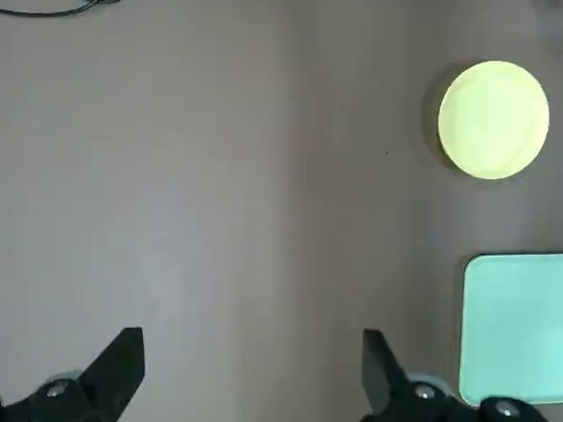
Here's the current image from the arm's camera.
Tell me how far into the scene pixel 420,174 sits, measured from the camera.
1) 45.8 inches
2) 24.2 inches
2)
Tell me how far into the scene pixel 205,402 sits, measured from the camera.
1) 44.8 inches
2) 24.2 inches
2)
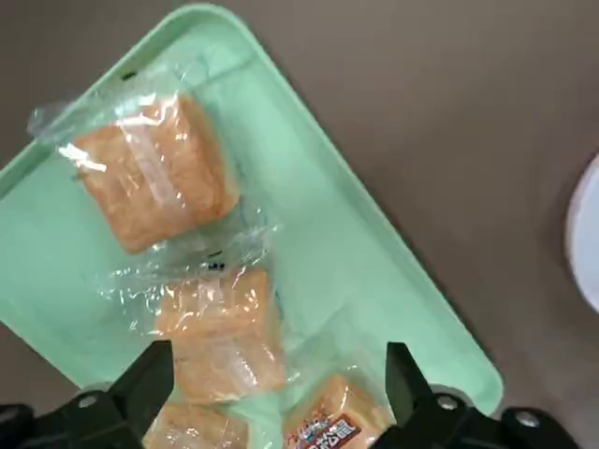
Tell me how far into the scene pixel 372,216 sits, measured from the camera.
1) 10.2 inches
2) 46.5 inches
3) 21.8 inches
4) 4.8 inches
1)
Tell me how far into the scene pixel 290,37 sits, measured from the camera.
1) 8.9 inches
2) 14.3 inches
1)
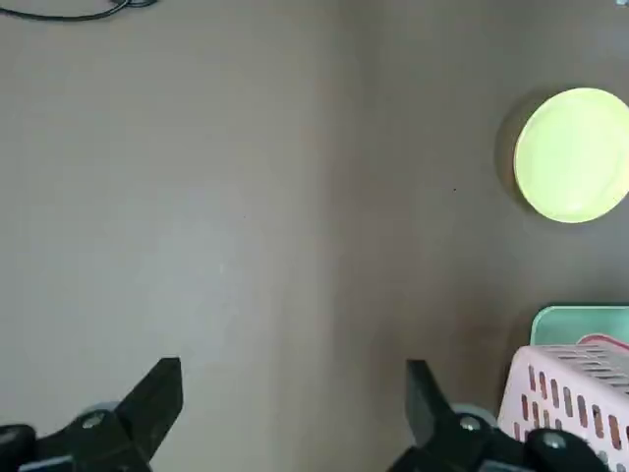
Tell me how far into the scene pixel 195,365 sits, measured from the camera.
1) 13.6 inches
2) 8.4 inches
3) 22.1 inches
3)
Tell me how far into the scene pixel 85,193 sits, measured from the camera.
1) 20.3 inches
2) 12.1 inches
1)
